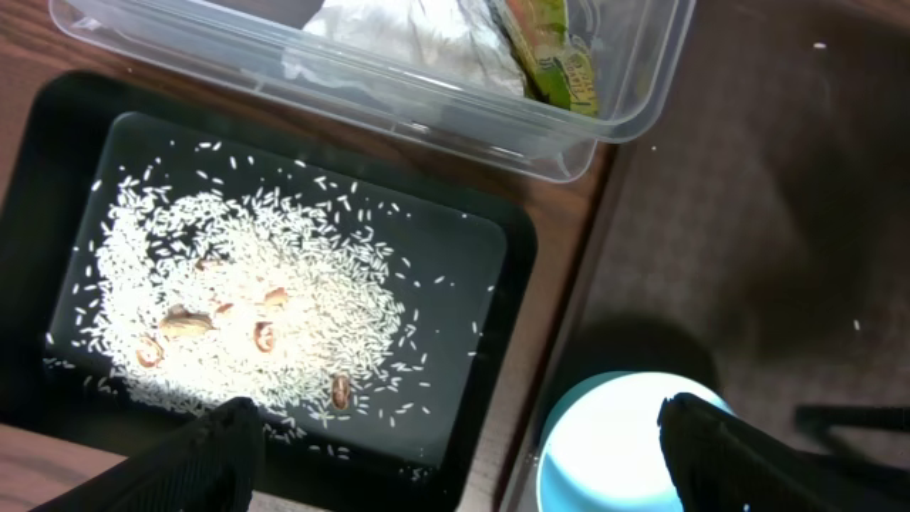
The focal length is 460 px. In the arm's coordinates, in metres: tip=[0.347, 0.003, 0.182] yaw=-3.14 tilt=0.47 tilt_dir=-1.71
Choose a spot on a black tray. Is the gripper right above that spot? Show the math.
Black tray: pixel (472, 226)
Going straight down, the gripper lands at: (434, 314)
Gap right in the image ≈ 0.022 m
Gap up in the image ≈ 0.054 m
Image right, in the arm's axes = (cos(yaw), sin(yaw)) = (cos(-3.14), sin(-3.14)) = (-1.000, -0.002)
Image up, in the arm's axes = (-sin(yaw), cos(yaw)) = (0.002, -1.000)
Move = gap right × image right + gap up × image up = 0.022 × (-1.000, -0.002) + 0.054 × (0.002, -1.000) = (-0.022, -0.054) m
Target = tip + move = (0.347, 0.003) + (-0.022, -0.054) = (0.325, -0.051) m
Length of the move = √((-0.022)² + (-0.054)²) = 0.058 m
Lined up (within 0.02 m)? 0.058 ≥ 0.02, so no
